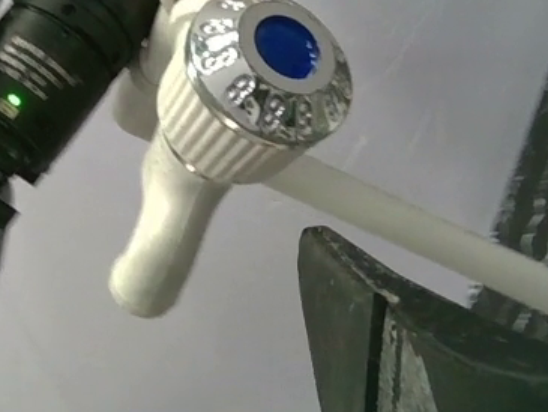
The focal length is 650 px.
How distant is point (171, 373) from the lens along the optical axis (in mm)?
673

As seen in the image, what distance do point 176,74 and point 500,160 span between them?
27.27 inches

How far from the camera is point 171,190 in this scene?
16.4cm

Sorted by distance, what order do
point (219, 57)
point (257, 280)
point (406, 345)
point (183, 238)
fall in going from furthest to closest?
point (257, 280)
point (183, 238)
point (219, 57)
point (406, 345)

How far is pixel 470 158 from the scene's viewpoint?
2.508ft

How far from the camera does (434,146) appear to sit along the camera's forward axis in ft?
2.47

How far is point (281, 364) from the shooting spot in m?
0.71

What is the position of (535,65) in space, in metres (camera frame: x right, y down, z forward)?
(0.293, -0.161, 0.779)

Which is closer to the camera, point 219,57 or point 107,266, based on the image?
point 219,57

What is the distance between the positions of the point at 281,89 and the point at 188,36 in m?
0.02

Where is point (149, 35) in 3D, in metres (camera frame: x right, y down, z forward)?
(-0.055, -0.076, 0.280)

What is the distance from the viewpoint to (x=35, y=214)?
62.5cm

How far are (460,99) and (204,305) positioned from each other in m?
0.36

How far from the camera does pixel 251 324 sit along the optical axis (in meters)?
0.69

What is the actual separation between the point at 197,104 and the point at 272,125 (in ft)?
0.05

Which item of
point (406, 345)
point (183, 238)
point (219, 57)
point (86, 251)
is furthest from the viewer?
point (86, 251)

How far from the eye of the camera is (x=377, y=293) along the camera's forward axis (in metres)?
0.10

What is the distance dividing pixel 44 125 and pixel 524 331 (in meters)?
0.48

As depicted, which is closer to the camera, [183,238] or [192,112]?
[192,112]

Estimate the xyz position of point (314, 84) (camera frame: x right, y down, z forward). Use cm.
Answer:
(0.8, -2.4, 13.3)

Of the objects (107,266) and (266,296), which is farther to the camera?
(266,296)

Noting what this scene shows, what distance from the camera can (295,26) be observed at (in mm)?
135

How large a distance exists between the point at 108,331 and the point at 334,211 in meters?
0.37
